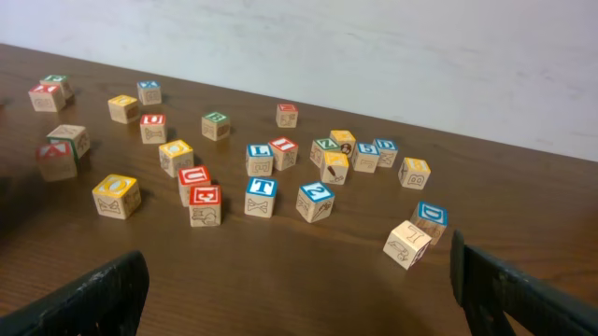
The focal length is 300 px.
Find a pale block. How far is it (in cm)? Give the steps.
Pixel: (414, 172)
Edges: (411, 188), (417, 159)
Apparent size = √((417 - 411)² + (188 - 159)²) = 30 px
Physical size ≈ 4.1 cm
Depth = focal length · physical size / apparent size = 300 · 4.1 / 30 = 41.0 cm
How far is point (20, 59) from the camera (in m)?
0.591
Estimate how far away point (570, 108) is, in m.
0.533
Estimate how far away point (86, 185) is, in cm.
33.0
